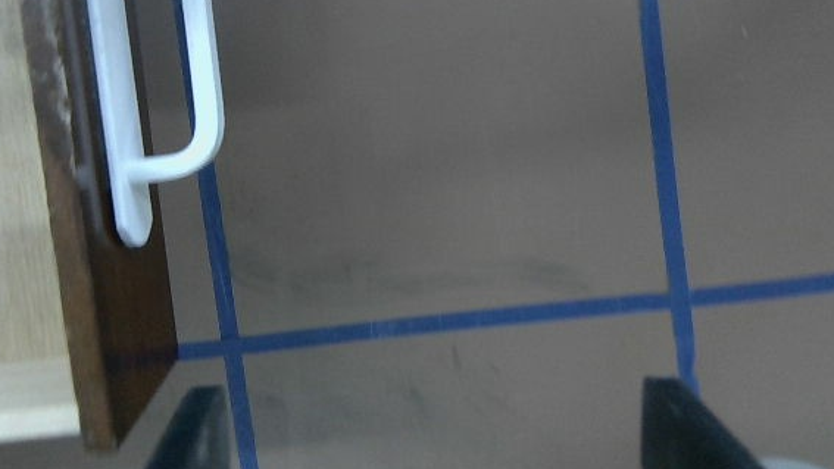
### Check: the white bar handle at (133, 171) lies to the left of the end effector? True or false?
True

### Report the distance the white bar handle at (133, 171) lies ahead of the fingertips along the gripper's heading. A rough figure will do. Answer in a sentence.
Moving straight along its axis, the tool tip reaches the level of the white bar handle at (133, 171) after 0.06 m.

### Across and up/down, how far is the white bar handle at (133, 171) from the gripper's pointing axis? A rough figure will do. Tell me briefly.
Go 0.09 m to the left and 0.05 m up.

